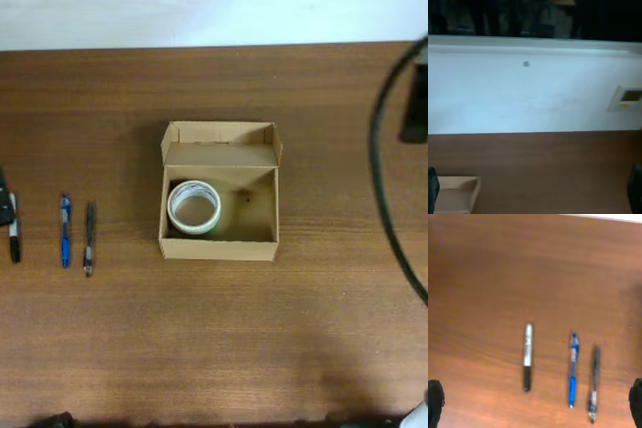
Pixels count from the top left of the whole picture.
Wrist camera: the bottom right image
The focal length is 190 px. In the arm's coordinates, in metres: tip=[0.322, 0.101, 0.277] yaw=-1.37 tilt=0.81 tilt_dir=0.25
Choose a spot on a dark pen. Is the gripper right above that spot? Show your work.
Dark pen: pixel (594, 383)
Going straight down, the gripper lands at: (546, 392)
Offset right in the picture ≈ 0.090 m
Offset up in the picture ≈ 0.016 m
Picture right, in the arm's axes = (cos(yaw), sin(yaw)) = (cos(-1.37), sin(-1.37)) = (0.199, -0.980)
Picture up, in the arm's axes = (-sin(yaw), cos(yaw)) = (0.980, 0.199)
Move = offset right × picture right + offset up × picture up = 0.090 × (0.199, -0.980) + 0.016 × (0.980, 0.199) = (0.034, -0.085) m
Goal = tip + move = (0.322, 0.101) + (0.034, -0.085) = (0.356, 0.016) m
Length of the move = √(0.034² + (-0.085)²) = 0.092 m
Lined up (within 0.02 m)? 0.092 ≥ 0.02, so no
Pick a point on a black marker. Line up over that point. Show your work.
Black marker: pixel (527, 357)
Going straight down, the gripper lands at: (546, 392)
Offset right in the picture ≈ -0.039 m
Offset up in the picture ≈ 0.067 m
Picture right, in the arm's axes = (cos(yaw), sin(yaw)) = (cos(-1.37), sin(-1.37)) = (0.199, -0.980)
Picture up, in the arm's axes = (-sin(yaw), cos(yaw)) = (0.980, 0.199)
Move = offset right × picture right + offset up × picture up = -0.039 × (0.199, -0.980) + 0.067 × (0.980, 0.199) = (0.058, 0.052) m
Goal = tip + move = (0.322, 0.101) + (0.058, 0.052) = (0.380, 0.153) m
Length of the move = √(0.058² + 0.052²) = 0.078 m
Lined up already (within 0.02 m)? 0.078 ≥ 0.02, so no
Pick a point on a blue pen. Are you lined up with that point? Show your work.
Blue pen: pixel (573, 370)
Going straight down, the gripper lands at: (546, 392)
Offset right in the picture ≈ 0.052 m
Offset up in the picture ≈ 0.043 m
Picture right, in the arm's axes = (cos(yaw), sin(yaw)) = (cos(-1.37), sin(-1.37)) = (0.199, -0.980)
Picture up, in the arm's axes = (-sin(yaw), cos(yaw)) = (0.980, 0.199)
Move = offset right × picture right + offset up × picture up = 0.052 × (0.199, -0.980) + 0.043 × (0.980, 0.199) = (0.052, -0.042) m
Goal = tip + move = (0.322, 0.101) + (0.052, -0.042) = (0.374, 0.059) m
Length of the move = √(0.052² + (-0.042)²) = 0.067 m
Lined up (within 0.02 m)? 0.067 ≥ 0.02, so no
